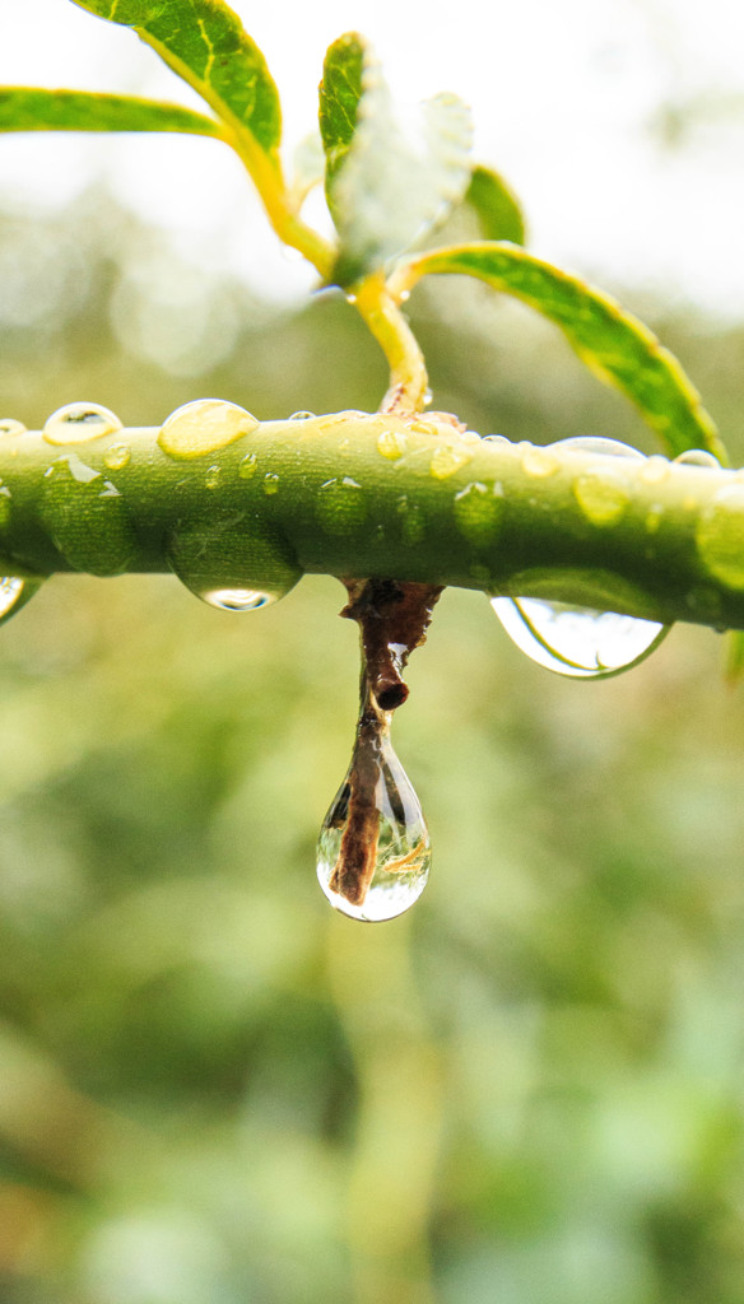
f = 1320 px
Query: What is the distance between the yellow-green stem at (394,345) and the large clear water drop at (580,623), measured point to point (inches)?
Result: Best guess: 0.4 inches.
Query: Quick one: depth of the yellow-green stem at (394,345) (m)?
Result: Somewhere near 0.039 meters.
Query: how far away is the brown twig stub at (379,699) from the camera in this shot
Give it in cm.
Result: That's 3.7 centimeters.
